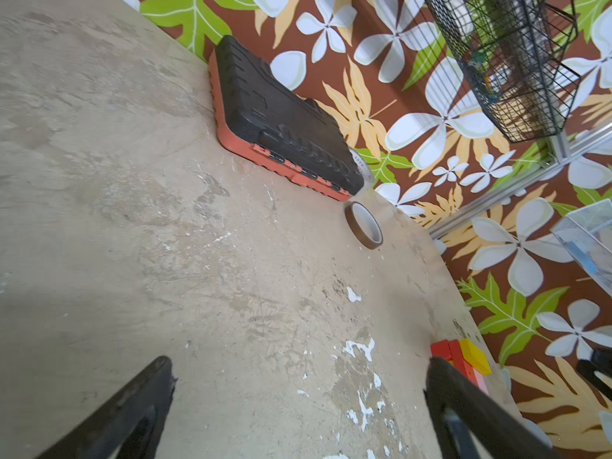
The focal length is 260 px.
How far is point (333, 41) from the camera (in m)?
0.451
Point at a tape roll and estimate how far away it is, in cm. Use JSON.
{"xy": [360, 220], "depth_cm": 50.5}
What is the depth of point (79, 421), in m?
0.130
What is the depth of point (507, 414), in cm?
6.8
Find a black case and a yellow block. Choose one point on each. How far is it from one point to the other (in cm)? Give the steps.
Black case: at (271, 118), depth: about 32.8 cm
Yellow block: at (475, 357), depth: about 39.1 cm
Gap in the image plane: about 43.7 cm
Depth gap = 39.1 - 32.8 = 6.3 cm
Distance = sqrt(gap in the image plane^2 + depth gap^2) = sqrt(43.7^2 + 6.3^2) = 44.2 cm
